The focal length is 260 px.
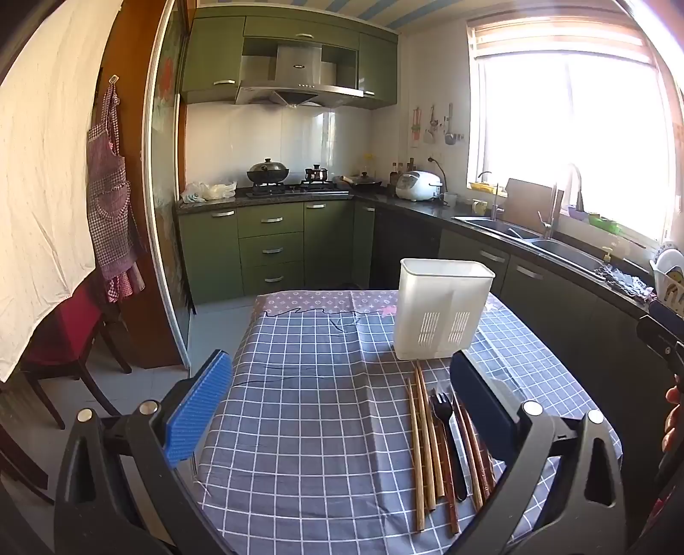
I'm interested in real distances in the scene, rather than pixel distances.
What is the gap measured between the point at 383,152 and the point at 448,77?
95.2cm

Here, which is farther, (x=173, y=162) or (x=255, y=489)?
(x=173, y=162)

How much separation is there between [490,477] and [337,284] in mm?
1998

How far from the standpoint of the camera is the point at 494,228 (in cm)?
124.7

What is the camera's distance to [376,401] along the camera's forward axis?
0.334 meters

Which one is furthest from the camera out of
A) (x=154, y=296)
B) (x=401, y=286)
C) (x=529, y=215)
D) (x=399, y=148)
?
(x=399, y=148)

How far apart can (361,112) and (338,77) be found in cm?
44.1

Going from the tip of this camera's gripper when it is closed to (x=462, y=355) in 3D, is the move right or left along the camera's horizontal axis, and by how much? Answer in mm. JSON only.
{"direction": "right", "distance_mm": 50}

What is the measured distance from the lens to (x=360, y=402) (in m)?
0.332

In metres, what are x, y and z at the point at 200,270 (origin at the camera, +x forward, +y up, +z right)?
(1.635, 0.069, -0.962)

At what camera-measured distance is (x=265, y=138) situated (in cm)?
192.6

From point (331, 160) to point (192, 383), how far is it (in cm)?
245.0

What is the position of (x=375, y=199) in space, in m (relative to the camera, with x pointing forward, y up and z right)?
(1.727, 0.552, 0.240)

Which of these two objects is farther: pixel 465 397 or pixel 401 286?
pixel 401 286

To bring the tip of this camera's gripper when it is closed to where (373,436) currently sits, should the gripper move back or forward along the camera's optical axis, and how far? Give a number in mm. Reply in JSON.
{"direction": "forward", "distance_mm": 149}

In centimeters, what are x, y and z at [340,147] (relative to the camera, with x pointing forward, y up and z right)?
(224.0, 123.8, 1.0)

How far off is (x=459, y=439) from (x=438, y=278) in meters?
0.220

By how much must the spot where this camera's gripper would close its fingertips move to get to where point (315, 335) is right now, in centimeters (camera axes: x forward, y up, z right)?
(34.3, -6.6, -4.5)

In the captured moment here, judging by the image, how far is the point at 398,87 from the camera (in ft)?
5.973

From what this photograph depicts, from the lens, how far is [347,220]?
195.7cm

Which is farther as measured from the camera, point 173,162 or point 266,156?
point 266,156

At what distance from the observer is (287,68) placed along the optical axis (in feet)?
4.880

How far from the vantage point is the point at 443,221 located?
1.175 meters

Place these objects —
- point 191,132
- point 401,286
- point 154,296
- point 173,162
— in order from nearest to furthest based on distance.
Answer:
point 401,286 → point 154,296 → point 173,162 → point 191,132

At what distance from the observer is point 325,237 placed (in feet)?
6.375

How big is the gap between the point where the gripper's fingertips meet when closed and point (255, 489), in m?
0.222

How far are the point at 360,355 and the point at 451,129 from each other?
185.2cm
